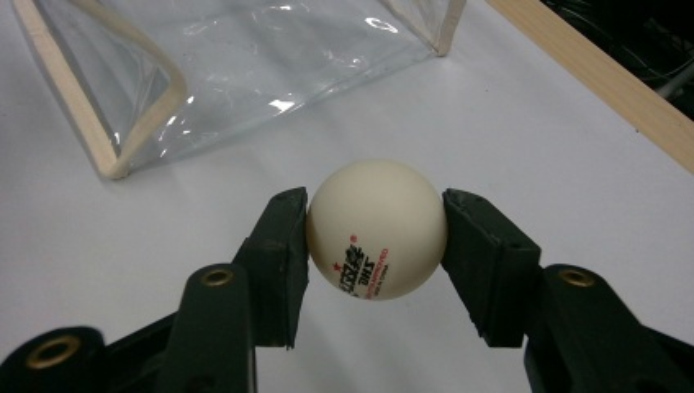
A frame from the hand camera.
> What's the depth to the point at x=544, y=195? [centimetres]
22.5 cm from the camera.
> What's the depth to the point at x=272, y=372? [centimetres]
15.6 cm from the camera.
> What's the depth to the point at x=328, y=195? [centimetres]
8.1 cm from the camera.
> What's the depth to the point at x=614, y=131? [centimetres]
26.2 cm from the camera.
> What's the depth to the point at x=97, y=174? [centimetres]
18.9 cm from the camera.
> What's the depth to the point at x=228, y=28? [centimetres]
25.8 cm from the camera.
